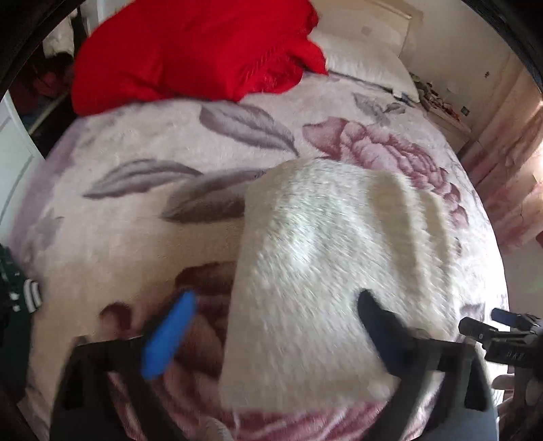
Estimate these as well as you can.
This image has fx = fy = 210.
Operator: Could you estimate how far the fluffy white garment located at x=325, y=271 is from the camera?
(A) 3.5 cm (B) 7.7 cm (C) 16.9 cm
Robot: C
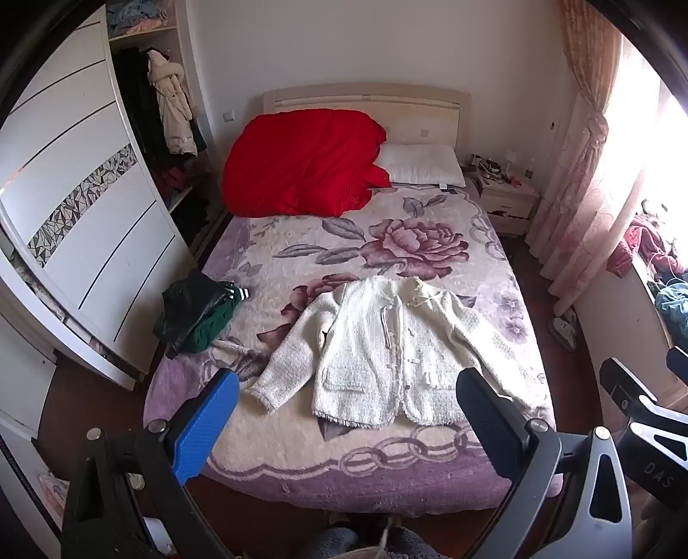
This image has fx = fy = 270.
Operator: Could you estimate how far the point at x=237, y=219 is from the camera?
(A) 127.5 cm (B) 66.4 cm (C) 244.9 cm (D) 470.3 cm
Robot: A
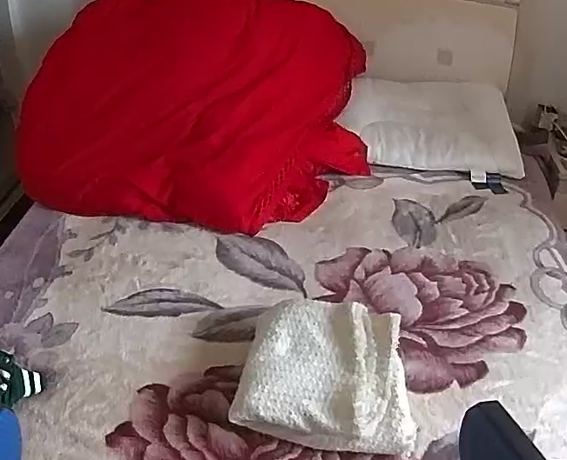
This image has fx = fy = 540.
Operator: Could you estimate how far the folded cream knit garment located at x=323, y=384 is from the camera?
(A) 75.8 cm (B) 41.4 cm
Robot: A
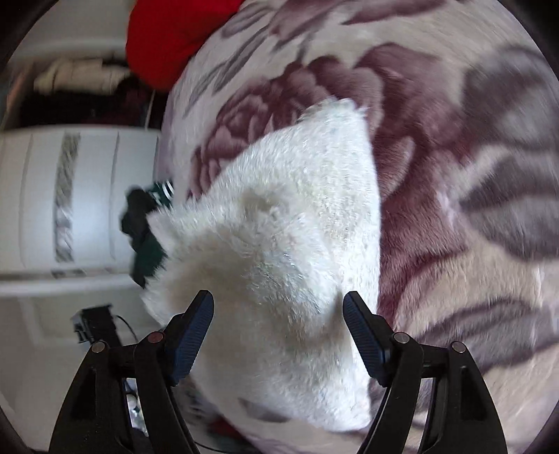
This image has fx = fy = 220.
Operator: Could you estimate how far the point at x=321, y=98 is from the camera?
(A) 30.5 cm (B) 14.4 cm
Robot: B
